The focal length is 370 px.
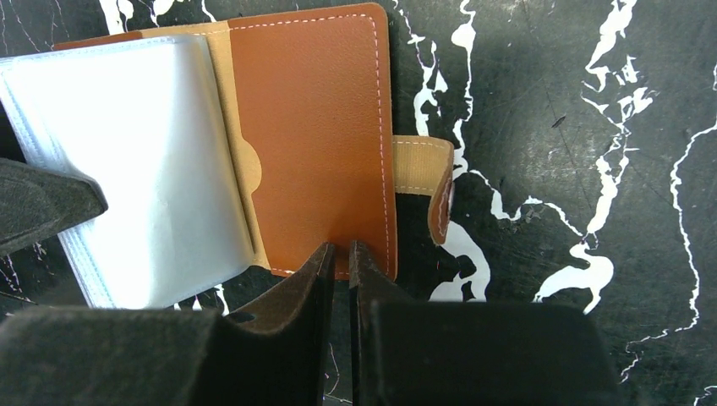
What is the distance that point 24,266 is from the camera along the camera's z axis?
0.811 ft

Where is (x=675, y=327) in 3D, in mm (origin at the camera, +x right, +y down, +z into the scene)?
(110, 42, 125)

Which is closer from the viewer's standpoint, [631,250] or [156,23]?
[631,250]

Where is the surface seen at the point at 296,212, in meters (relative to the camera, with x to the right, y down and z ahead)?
(-0.026, 0.002, 0.150)

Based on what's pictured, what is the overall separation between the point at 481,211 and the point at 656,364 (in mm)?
85

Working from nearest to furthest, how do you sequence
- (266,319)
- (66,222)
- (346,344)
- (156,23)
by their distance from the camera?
(266,319), (66,222), (156,23), (346,344)

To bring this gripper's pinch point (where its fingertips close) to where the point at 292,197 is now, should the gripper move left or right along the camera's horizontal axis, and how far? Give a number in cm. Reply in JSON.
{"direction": "left", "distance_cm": 1.9}

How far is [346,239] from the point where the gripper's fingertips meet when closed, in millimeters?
5

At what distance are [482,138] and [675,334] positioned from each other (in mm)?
96

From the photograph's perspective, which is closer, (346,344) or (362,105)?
(362,105)

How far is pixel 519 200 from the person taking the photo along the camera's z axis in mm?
127

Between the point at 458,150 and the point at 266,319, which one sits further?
the point at 458,150

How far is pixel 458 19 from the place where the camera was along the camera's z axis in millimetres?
112

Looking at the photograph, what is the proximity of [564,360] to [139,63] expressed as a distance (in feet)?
0.494

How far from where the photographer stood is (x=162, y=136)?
13.5cm

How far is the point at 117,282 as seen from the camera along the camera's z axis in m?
0.152

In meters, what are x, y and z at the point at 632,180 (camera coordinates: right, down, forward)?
(0.085, -0.008, 0.113)

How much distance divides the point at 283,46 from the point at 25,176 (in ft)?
0.294

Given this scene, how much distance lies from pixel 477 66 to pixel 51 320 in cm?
11.9

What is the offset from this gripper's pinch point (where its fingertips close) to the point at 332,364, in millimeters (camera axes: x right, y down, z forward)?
(-6, 63, 37)

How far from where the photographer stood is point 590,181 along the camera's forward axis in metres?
0.117

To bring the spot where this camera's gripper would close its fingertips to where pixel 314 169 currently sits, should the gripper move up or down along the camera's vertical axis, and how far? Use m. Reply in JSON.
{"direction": "up", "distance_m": 0.032}

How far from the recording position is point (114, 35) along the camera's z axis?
15.4cm

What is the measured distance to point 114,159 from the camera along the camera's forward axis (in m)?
0.133

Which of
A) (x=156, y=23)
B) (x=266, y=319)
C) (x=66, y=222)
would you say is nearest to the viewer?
(x=266, y=319)

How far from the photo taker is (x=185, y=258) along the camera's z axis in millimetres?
155

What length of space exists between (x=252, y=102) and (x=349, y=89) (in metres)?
0.039
